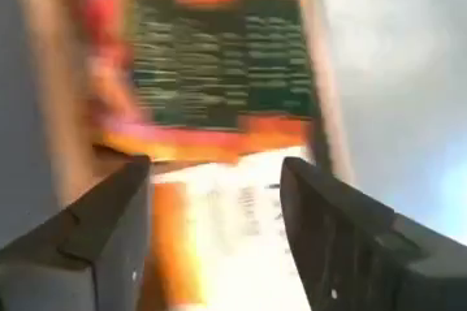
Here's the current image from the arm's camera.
[request] camera view, up or down, to get the fingers pointed at the orange packet seen at (202, 51)
Reply in plain English.
[reply] Seen from the hand camera, aiming at the orange packet seen at (202, 51) calls for a shift up.
[request] What advance is still needed to bring the fingertips level with the orange packet seen at (202, 51)? Give it in inches. Reply in plain English.
[reply] The approach-axis offset between the TCP and the orange packet seen at (202, 51) is 1.5 in.
